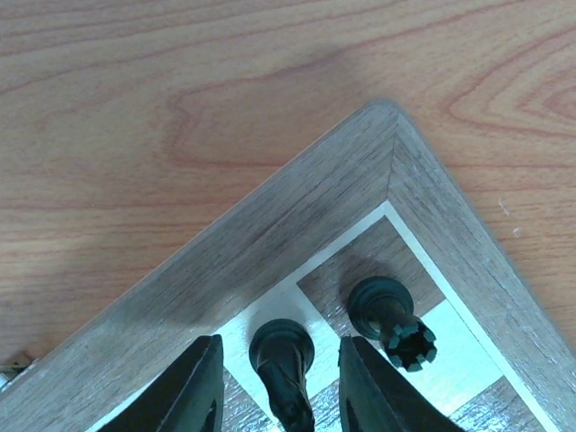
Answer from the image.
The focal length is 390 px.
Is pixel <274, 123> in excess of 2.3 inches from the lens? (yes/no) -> Yes.
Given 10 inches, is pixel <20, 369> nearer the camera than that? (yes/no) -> Yes.
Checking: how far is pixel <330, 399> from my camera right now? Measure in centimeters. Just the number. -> 11.1
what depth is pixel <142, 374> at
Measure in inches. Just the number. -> 4.2
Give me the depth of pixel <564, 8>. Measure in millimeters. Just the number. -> 127
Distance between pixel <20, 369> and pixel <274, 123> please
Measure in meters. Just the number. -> 0.114
